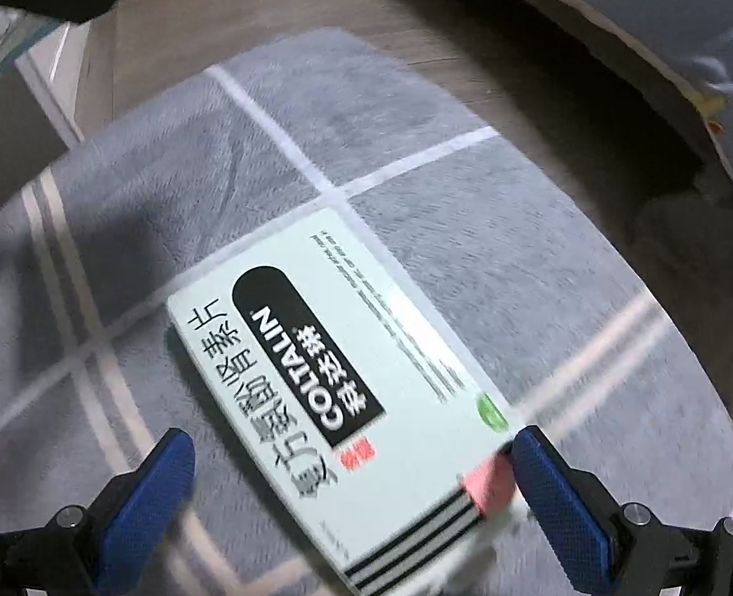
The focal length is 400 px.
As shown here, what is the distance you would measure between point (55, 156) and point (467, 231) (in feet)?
1.183

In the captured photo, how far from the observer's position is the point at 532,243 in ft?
0.539

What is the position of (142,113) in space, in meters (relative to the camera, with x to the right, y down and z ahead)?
(-0.129, -0.110, 0.186)

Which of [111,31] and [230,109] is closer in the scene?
[230,109]

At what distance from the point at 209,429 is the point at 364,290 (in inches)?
2.88

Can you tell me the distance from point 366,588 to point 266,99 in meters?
0.224

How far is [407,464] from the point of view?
4.31 inches

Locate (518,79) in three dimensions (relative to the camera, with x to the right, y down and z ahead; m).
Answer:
(0.269, -0.388, 0.586)

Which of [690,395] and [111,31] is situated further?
[111,31]

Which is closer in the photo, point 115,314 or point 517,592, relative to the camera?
point 517,592

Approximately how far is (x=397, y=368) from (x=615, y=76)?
0.924 metres

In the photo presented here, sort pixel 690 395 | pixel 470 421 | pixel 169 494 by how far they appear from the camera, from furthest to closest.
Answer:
pixel 690 395 > pixel 470 421 > pixel 169 494

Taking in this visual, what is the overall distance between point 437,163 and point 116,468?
189 millimetres

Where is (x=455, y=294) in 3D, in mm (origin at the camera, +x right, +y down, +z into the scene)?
(35, -2, 153)

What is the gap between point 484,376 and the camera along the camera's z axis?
0.141 meters

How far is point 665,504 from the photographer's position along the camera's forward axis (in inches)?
4.70

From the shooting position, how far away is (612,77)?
2.127 ft

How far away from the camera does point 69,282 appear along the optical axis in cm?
14.4

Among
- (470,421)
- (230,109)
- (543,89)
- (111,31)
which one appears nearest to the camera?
(470,421)

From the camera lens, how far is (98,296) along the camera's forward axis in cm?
14.3

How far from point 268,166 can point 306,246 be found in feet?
0.199

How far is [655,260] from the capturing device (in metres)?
0.454

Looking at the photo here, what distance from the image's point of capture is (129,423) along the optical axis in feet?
0.407
